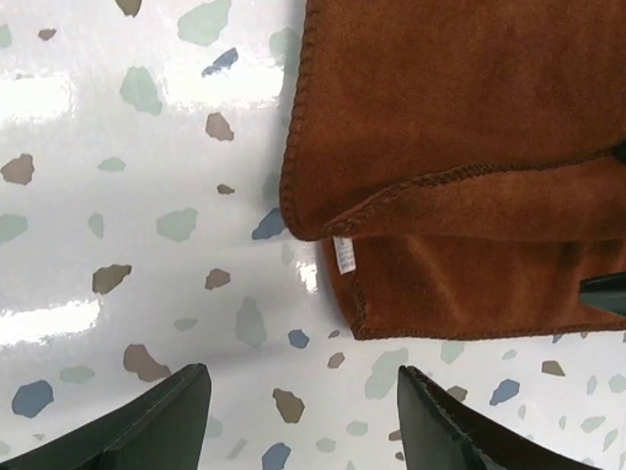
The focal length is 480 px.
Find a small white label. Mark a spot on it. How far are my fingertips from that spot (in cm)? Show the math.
Where the fingertips would meet: at (301, 374), depth ≈ 14.8 cm
Small white label: at (346, 254), depth ≈ 18.5 cm
Forward = object depth - fingertip depth = 18.5 - 14.8 = 3.7 cm
Right of the fingertips ≈ 1.5 cm
Down from the fingertips ≈ -4.0 cm
Total distance = sqrt(forward^2 + right^2 + down^2) = sqrt(3.7^2 + 1.5^2 + (-4.0)^2) = 5.7 cm
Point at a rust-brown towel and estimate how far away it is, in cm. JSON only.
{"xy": [458, 124], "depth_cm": 19.2}
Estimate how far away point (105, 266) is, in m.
0.171
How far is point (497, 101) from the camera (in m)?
0.195
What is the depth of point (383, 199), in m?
0.176
